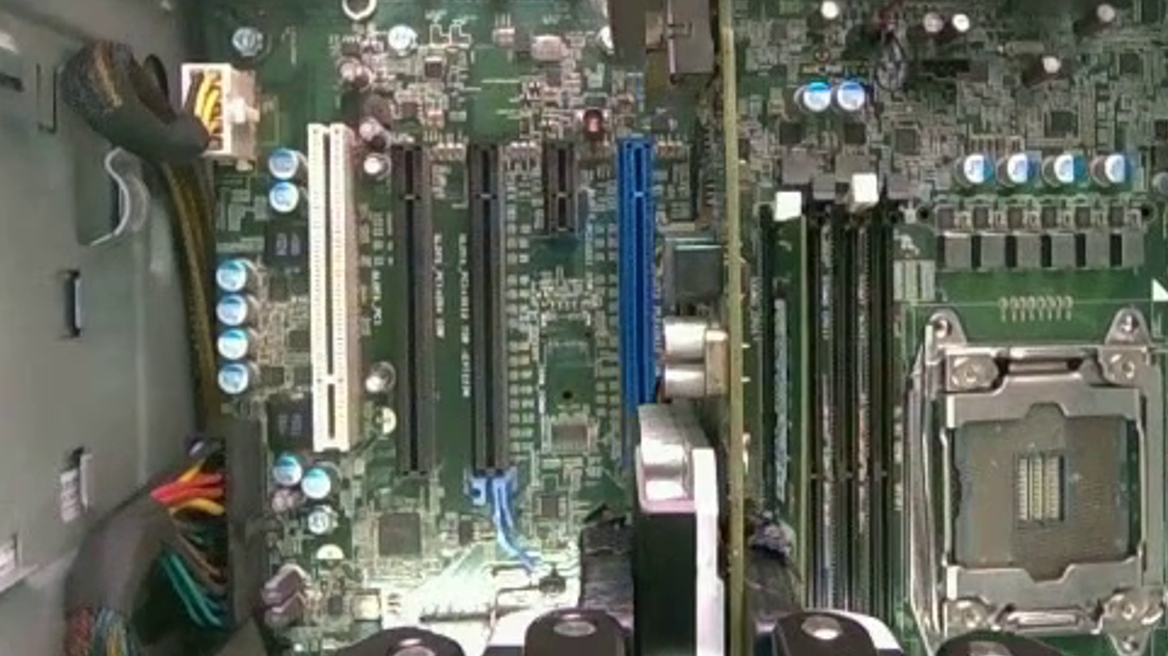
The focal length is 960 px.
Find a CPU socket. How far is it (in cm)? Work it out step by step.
Position in the image: (1033, 440)
Opposite edges: (909, 486), (1164, 483)
Size in the image = √((1164 − 909)² + (486 − 483)²) = 255 px
Physical size ≈ 7.7 cm
Distance = focal length × physical size ÷ size in the image = 960 × 7.7 ÷ 255 = 29.0 cm
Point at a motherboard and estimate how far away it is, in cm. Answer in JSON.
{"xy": [472, 236], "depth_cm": 26.5}
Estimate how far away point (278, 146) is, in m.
0.261
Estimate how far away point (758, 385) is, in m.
0.269
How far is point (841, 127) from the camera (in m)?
0.271
